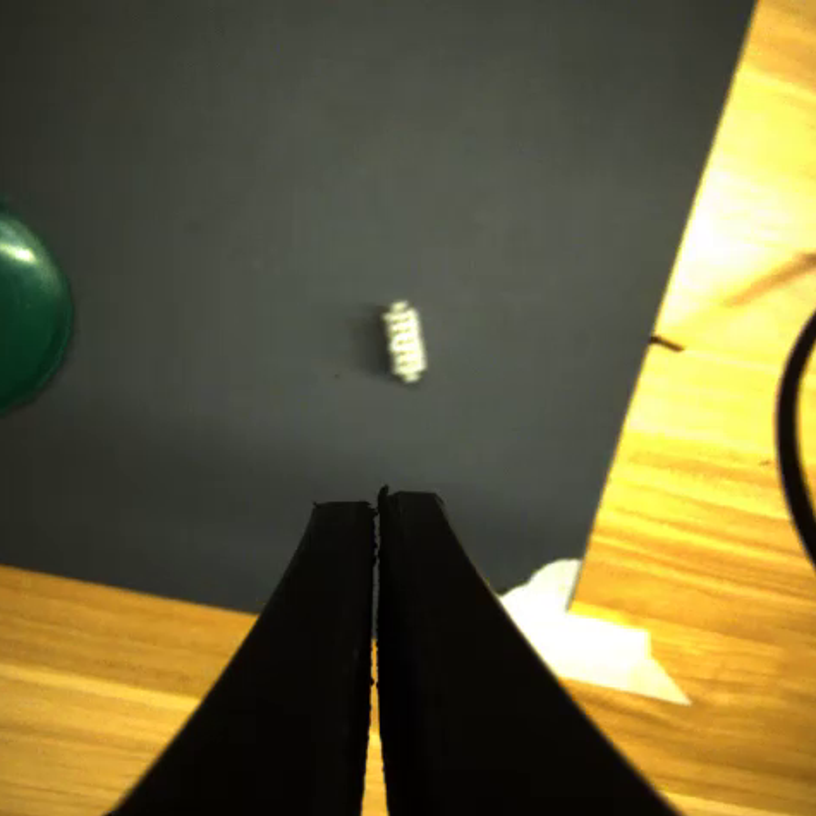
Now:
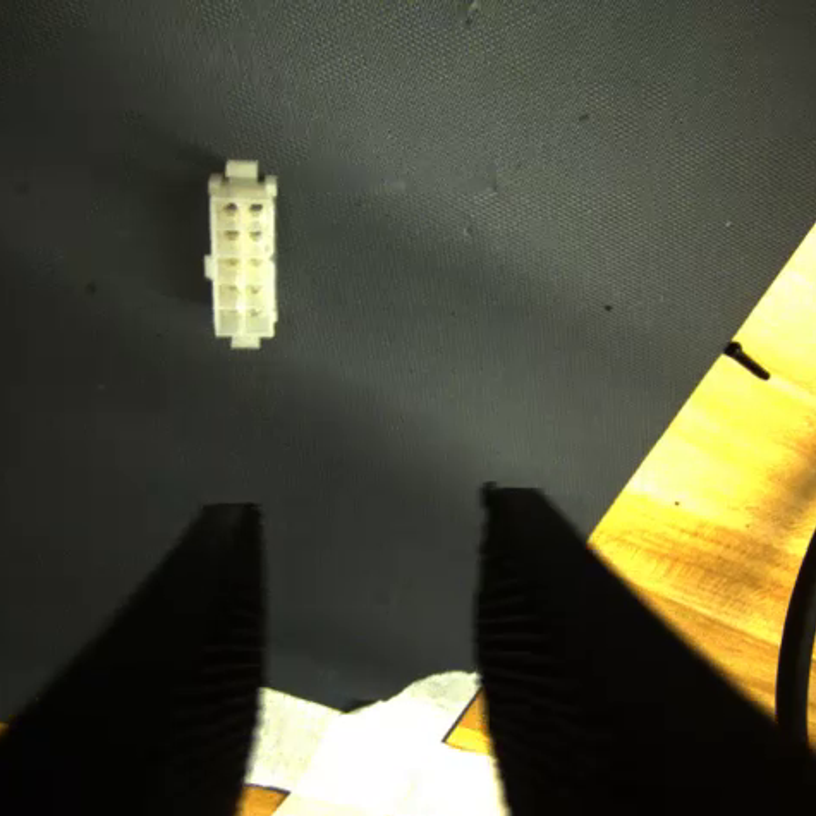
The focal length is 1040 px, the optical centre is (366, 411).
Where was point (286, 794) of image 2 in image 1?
hidden
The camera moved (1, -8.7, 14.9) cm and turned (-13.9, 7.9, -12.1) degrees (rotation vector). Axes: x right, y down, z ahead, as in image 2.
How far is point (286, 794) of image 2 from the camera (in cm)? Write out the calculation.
Same point in image 1: hidden, so can't triangulate
Depth by eye ≈ 23.3 cm
